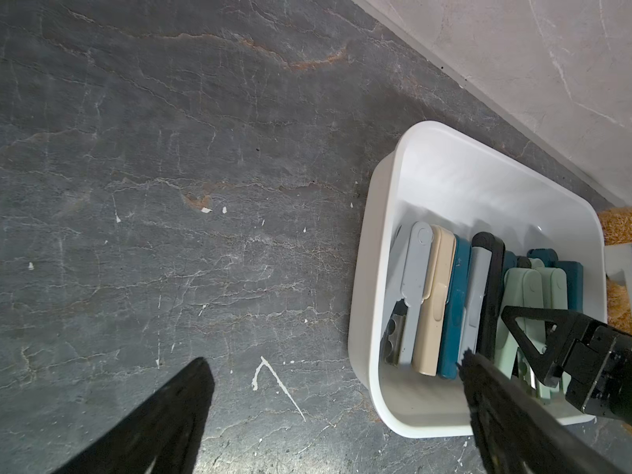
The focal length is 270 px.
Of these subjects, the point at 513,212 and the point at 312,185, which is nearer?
the point at 312,185

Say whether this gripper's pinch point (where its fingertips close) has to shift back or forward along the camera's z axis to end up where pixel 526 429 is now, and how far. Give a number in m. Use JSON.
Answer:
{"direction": "back", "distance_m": 0.035}

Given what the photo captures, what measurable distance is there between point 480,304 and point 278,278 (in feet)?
0.725

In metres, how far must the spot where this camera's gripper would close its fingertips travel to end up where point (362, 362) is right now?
0.124

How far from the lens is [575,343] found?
0.219m

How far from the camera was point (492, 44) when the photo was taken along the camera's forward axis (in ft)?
1.060

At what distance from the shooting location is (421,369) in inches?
9.76

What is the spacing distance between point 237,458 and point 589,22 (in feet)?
1.791

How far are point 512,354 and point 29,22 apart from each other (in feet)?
1.640

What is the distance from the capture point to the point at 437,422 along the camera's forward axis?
0.697 feet

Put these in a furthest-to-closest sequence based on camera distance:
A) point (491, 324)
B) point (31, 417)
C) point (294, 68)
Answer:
point (491, 324), point (294, 68), point (31, 417)

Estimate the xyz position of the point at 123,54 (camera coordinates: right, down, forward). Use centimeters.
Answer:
(-15.0, -13.4, 21.6)

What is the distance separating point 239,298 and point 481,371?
0.193m

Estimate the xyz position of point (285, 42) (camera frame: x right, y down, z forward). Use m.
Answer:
(-0.029, -0.184, 0.263)

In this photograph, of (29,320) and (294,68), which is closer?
(29,320)

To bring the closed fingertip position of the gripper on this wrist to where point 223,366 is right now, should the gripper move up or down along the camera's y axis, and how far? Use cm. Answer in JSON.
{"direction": "down", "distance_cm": 5.1}

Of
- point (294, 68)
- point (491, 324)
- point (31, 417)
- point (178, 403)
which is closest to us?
point (178, 403)

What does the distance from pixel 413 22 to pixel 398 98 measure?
4.41 inches

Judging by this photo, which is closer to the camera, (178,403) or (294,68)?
(178,403)

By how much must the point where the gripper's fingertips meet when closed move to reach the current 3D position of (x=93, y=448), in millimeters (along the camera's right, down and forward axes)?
(-57, -4, -32)

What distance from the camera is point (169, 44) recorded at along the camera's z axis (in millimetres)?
228

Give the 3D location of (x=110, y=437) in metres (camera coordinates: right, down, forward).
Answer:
(-0.047, 0.043, 0.067)

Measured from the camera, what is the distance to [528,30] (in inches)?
11.54

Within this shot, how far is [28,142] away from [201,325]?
165 millimetres

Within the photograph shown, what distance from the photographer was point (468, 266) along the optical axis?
0.931ft

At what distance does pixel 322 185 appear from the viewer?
26.7cm

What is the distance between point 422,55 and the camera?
329 mm
